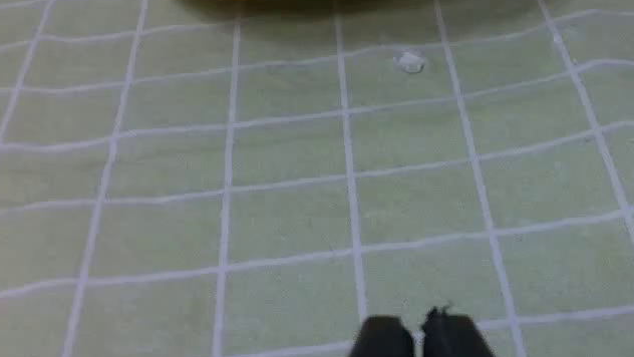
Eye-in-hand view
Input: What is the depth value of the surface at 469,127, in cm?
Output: 35.6 centimeters
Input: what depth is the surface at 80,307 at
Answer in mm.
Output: 318 millimeters
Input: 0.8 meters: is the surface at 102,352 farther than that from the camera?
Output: nope
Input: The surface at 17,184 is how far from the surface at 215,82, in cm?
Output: 9.1 centimeters
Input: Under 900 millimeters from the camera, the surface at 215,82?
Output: yep
